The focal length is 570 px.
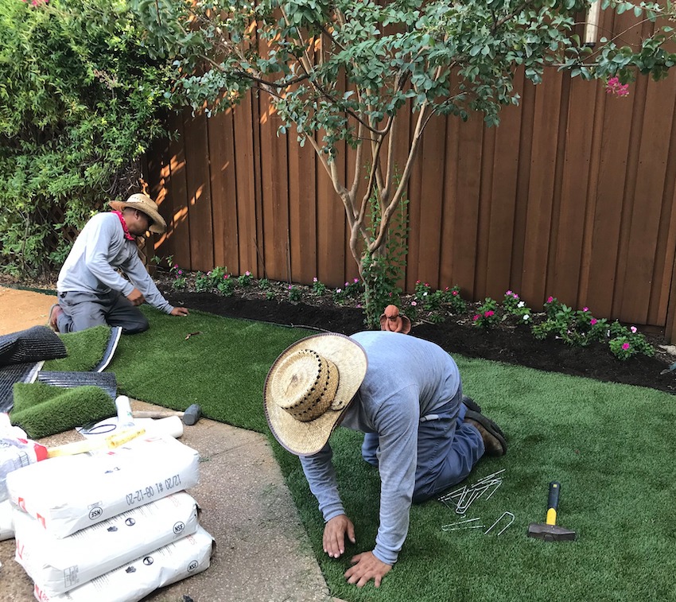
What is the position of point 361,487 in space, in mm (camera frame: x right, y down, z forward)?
(107, 855, 2625)

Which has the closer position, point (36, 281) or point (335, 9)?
point (335, 9)

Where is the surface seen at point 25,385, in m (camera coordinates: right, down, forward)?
(-1.80, 0.49, 3.31)

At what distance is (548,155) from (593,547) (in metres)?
3.17

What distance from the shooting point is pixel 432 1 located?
14.1 ft

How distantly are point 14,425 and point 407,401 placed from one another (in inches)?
86.8

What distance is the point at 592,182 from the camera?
172 inches

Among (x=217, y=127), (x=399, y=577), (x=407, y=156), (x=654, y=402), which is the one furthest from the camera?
(x=217, y=127)

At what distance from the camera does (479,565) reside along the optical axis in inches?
83.4

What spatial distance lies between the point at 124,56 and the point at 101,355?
324 cm

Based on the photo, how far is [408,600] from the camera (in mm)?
1956

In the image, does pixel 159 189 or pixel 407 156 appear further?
pixel 159 189

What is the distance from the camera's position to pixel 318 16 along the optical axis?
10.4 ft

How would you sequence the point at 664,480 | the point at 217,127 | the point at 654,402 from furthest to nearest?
the point at 217,127 > the point at 654,402 > the point at 664,480

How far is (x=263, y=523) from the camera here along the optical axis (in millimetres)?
2395

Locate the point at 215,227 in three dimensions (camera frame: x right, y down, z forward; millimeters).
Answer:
(-1362, -817, 6402)

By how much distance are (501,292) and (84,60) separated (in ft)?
14.7

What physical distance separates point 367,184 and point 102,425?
322 centimetres

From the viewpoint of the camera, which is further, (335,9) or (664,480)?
(335,9)

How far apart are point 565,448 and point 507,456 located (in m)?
0.32

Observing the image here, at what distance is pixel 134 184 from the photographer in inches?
247

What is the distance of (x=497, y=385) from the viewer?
3.67 meters

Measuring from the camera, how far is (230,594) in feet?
6.56
